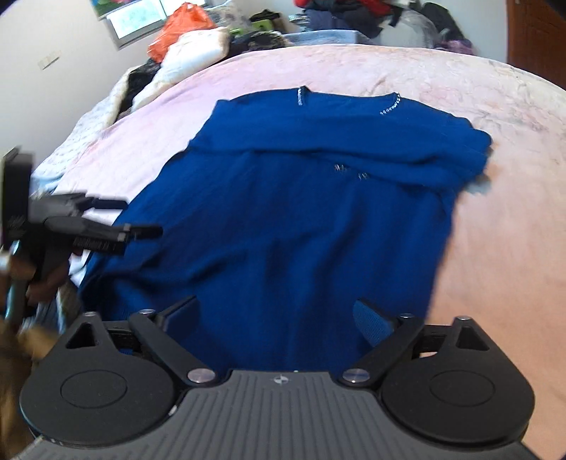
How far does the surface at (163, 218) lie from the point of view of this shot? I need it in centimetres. It's about 31.3 centimetres away.
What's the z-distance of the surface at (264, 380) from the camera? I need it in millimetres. 55 millimetres from the camera.
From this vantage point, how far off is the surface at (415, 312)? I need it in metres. Maybe 0.168 metres.
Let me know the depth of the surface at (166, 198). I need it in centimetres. The depth is 34.2 centimetres.
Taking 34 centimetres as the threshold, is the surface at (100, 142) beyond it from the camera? yes
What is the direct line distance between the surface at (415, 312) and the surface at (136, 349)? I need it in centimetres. I'd say 17.5 centimetres.
